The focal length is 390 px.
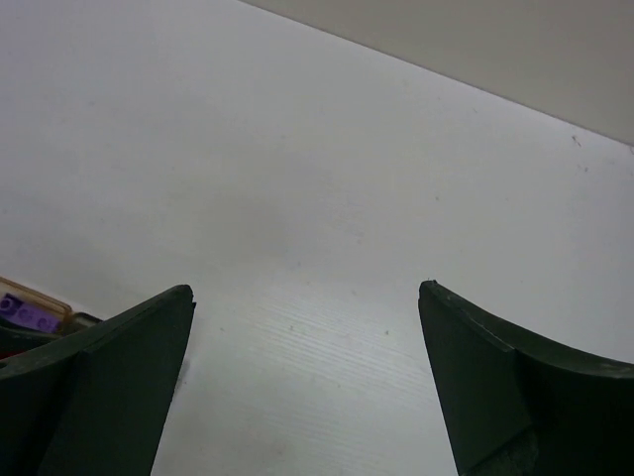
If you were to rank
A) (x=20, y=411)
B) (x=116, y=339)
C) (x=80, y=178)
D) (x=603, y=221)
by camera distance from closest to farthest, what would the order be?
(x=20, y=411) → (x=116, y=339) → (x=80, y=178) → (x=603, y=221)

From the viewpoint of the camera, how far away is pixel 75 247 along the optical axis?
337mm

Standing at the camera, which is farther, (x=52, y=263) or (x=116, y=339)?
(x=52, y=263)

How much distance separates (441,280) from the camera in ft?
1.25

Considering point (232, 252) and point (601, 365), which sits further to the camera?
point (232, 252)

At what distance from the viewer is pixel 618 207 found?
446mm

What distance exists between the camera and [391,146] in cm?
42.5

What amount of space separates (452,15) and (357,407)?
1.296 feet

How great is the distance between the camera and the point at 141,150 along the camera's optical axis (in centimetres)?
37.8

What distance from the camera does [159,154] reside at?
37.9 centimetres

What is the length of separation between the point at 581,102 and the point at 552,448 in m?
0.50

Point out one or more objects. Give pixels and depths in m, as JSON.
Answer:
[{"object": "tan tray", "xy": [41, 309], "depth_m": 0.295}]

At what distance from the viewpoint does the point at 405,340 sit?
354 millimetres

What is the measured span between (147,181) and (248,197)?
9.6 centimetres

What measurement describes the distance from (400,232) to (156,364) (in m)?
0.31

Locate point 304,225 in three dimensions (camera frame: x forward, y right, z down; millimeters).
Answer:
(377, -14, -15)

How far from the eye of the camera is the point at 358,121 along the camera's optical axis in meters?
0.43

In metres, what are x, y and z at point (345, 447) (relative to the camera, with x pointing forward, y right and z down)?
(0.317, 0.021, 0.168)
